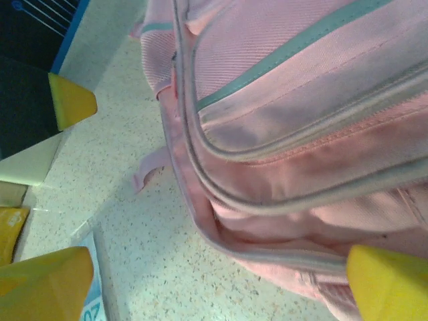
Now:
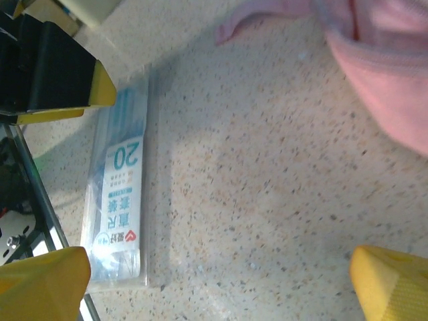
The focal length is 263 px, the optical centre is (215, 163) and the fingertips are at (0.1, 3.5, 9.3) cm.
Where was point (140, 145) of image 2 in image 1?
[101, 305]
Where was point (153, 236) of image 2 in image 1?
out of view
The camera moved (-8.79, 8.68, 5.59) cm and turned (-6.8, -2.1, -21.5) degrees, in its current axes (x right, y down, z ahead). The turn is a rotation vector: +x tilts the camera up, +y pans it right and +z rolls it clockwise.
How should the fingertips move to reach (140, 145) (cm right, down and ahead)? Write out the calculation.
Match in image 1: (101, 305)
Lens distortion: small
Corrected for the turn = (101, 305) rotated by (6.8, 2.1, 21.5) degrees = (81, 220)
Disparity in y = 220 - 145 = 75 px
Pixels from centre = 220 - 163 = 57 px
Depth = (focal length * move down - pixels from centre * move ahead) / disparity = (263 * 8.68 - 57 * 5.59) / 75 = (2282.84 - 318.63) / 75 = 1964.21 / 75 = 26.2 cm
Right of the camera = (x - centre x) * depth / focal length = (140 - 215) * 26.2 / 263 = -7.5 cm
Down from the camera = (y - centre y) * depth / focal length = (145 - 163) * 26.2 / 263 = -1.8 cm
From the fingertips = (right, down, depth) - fingertips = (-7.5, -1.8, 26.2) - (0.1, 3.5, 9.3) = (-7.6, -5.3, 16.9) cm
Between the fingers? no
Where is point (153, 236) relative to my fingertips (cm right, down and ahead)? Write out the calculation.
Match in image 1: out of view, so can't triangulate
Estimated depth ~ 22.4 cm
Right of the camera = (x - centre x) * depth / focal length = (153 - 215) * 22.4 / 263 = -5.3 cm
Down from the camera = (y - centre y) * depth / focal length = (236 - 163) * 22.4 / 263 = 6.2 cm
From the fingertips = (right, down, depth) - fingertips = (-5.3, 6.2, 22.4) - (0.1, 3.5, 9.3) = (-5.4, 2.7, 13.1) cm
Between the fingers? no
